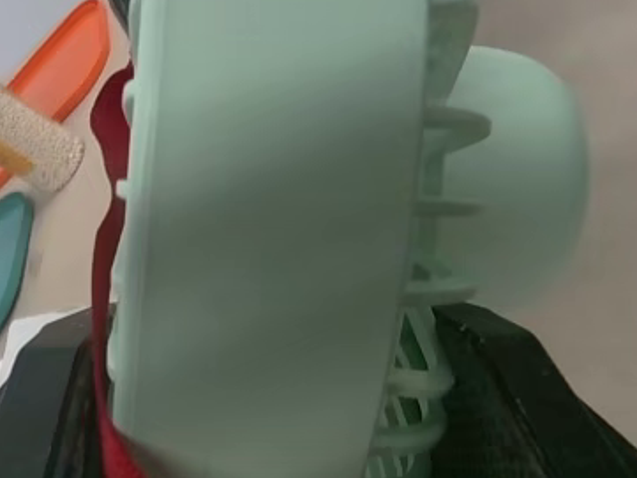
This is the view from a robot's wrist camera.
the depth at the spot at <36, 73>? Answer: Around 75.1 centimetres
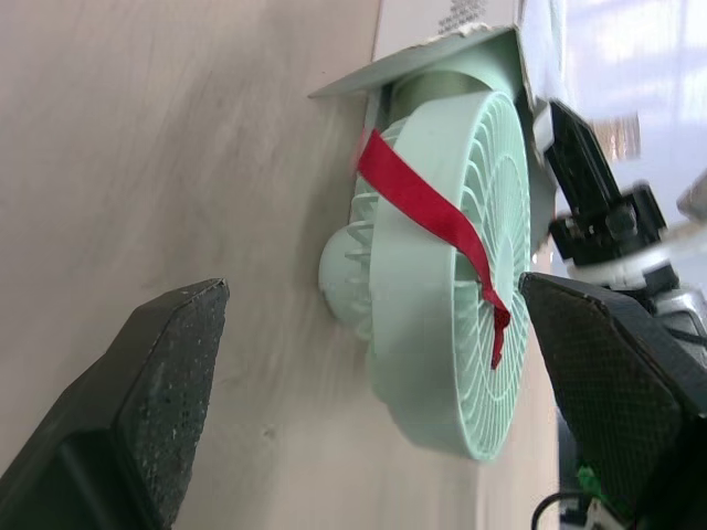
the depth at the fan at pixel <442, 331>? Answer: Around 11.5 centimetres
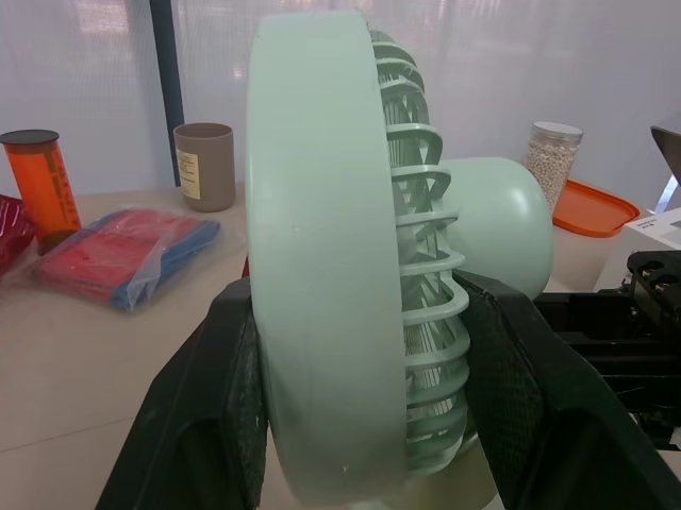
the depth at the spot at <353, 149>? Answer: Around 7.0 centimetres
